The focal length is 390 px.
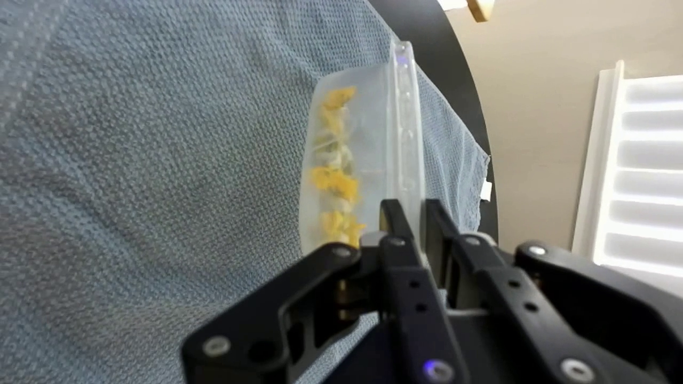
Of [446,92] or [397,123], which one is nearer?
[397,123]

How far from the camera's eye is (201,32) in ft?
0.846

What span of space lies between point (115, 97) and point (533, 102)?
3.437 feet

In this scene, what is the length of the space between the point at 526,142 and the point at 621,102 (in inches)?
8.76

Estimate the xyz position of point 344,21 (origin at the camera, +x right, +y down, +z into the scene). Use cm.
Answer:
(0.1, -15.9, 36.4)

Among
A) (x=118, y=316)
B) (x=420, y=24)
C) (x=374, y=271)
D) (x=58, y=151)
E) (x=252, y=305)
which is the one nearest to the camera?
(x=252, y=305)

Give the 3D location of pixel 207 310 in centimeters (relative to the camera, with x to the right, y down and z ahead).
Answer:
(-9.7, 8.4, 27.9)

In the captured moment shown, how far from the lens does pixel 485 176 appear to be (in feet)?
2.126

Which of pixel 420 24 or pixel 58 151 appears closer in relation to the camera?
pixel 58 151

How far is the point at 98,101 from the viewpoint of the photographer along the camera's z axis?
0.215 m

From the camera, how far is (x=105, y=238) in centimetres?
22.5

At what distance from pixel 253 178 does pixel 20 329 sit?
6.28 inches

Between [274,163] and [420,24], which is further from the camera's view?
[420,24]

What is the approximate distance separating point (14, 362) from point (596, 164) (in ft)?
3.463

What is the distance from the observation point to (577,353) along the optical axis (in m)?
0.073

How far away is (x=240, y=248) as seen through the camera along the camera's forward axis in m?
0.294

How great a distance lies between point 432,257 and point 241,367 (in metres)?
0.090

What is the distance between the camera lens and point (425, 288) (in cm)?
9.6

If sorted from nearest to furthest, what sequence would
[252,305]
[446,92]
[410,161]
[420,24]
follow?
[252,305], [410,161], [420,24], [446,92]

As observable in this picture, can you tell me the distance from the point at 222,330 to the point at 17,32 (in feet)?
0.640

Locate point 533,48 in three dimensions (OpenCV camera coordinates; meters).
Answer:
(0.518, -0.395, 1.071)

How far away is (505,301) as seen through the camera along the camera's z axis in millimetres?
91

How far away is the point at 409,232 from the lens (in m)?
0.138
